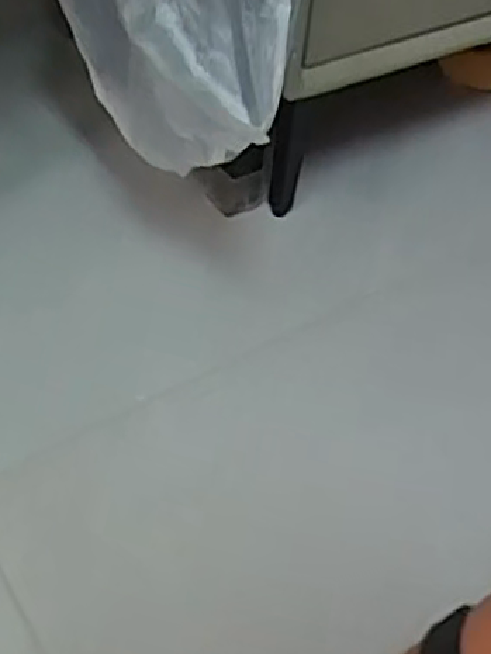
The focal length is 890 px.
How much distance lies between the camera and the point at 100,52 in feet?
2.25

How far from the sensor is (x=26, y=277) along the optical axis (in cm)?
73.1

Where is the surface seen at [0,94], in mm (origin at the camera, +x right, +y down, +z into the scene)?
(-242, -230, 860)

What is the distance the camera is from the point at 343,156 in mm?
796

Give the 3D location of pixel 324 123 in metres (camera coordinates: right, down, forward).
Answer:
(0.068, -0.179, 0.771)

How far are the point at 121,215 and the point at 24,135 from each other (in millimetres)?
153

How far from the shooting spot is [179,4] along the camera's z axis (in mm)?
558

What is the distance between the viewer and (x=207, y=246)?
0.78 meters

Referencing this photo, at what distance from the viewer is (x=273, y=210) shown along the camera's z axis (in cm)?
79.3

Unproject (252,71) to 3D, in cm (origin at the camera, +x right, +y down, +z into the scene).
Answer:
(0.4, -16.7, 56.9)

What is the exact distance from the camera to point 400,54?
743mm

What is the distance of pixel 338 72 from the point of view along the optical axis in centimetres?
72.3

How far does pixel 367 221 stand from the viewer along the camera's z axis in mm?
807
